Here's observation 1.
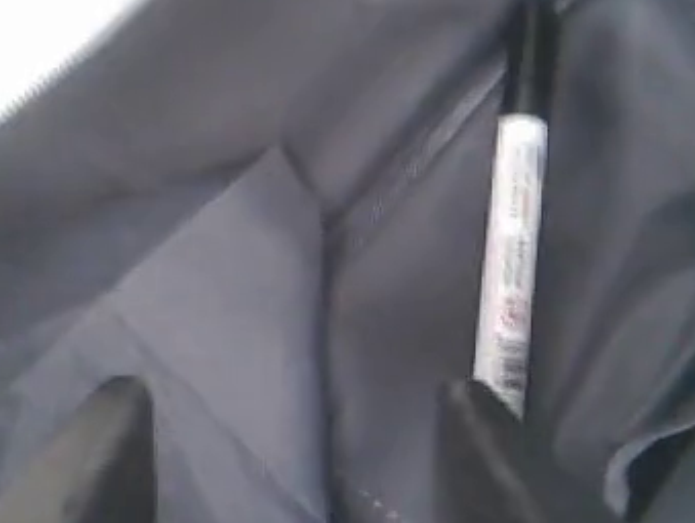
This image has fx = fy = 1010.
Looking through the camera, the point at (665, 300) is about 260 mm away.
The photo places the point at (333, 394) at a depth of 248 mm.
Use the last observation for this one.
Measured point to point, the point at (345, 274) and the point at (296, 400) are 36 mm apart.
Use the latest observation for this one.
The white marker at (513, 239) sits 257 mm from the camera.
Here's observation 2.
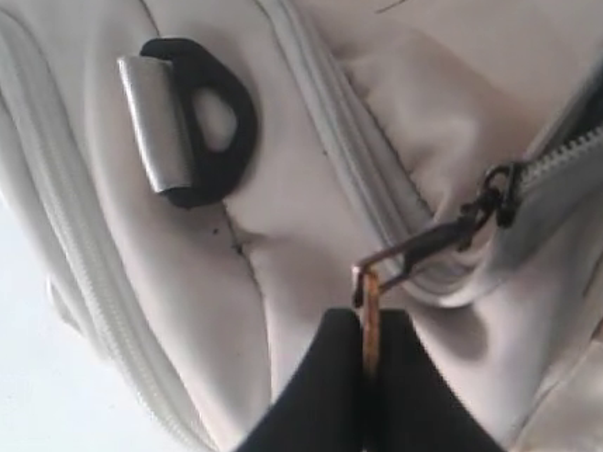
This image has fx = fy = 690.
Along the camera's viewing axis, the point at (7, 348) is 463 mm out.
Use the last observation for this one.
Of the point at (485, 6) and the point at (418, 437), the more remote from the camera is the point at (485, 6).
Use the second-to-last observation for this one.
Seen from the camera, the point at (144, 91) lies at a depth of 258 mm.
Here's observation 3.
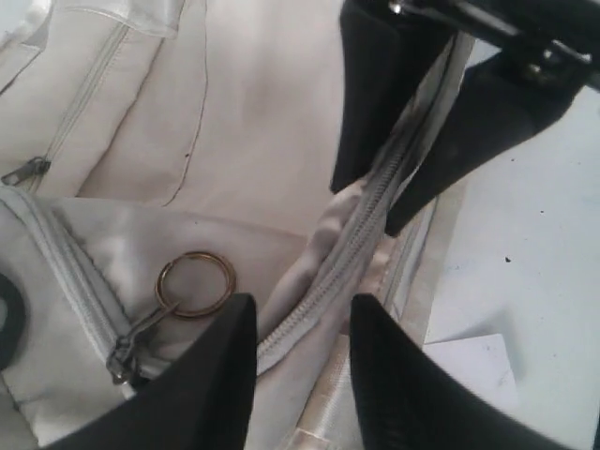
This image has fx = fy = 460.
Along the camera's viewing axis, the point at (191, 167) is 358 mm out.
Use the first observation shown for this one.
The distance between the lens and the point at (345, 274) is 257 mm.
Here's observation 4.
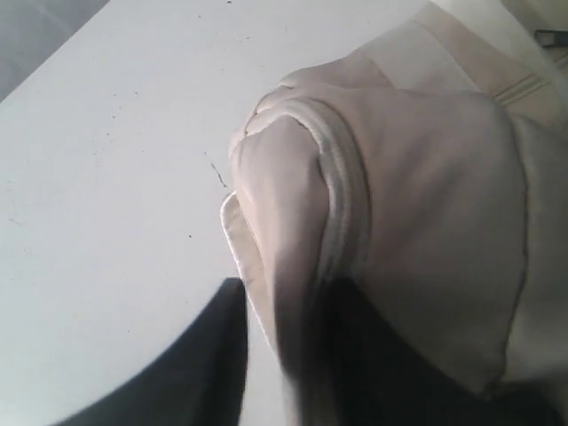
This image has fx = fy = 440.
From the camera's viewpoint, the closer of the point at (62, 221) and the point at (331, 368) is the point at (331, 368).
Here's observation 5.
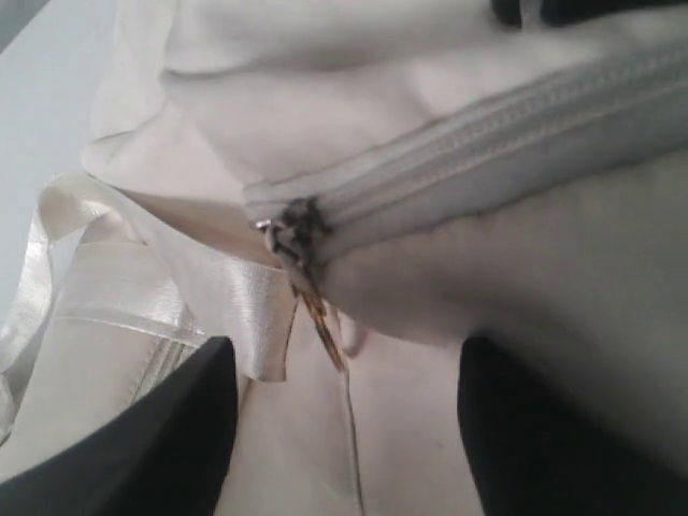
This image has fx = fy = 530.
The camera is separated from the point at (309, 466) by 176 mm.
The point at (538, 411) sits 85 mm from the camera.
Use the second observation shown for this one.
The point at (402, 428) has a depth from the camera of 81 mm.
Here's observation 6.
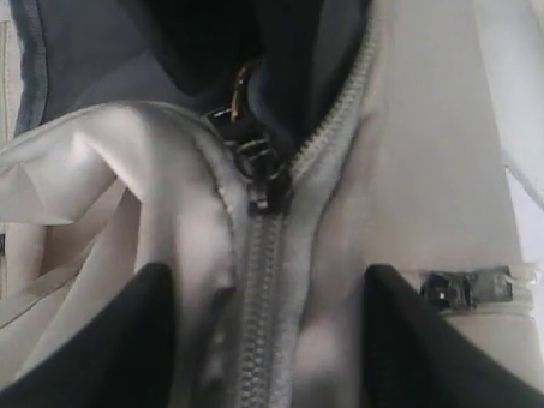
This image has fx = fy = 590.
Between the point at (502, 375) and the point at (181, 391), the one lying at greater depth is the point at (181, 391).
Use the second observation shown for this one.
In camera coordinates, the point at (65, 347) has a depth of 440 mm.
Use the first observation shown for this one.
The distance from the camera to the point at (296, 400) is 239 mm.
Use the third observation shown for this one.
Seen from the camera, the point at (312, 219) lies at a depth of 339 mm.
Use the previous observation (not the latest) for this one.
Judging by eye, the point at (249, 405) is 202 mm from the camera.
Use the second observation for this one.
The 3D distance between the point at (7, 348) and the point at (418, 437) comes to 435 mm.
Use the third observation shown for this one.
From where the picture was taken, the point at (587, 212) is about 377 mm away.
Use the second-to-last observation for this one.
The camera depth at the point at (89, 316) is 220 mm.
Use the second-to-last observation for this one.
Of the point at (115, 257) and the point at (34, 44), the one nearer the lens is the point at (115, 257).
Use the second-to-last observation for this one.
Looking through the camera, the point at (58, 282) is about 255 mm away.
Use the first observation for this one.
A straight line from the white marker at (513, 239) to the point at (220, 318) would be 76 mm long.
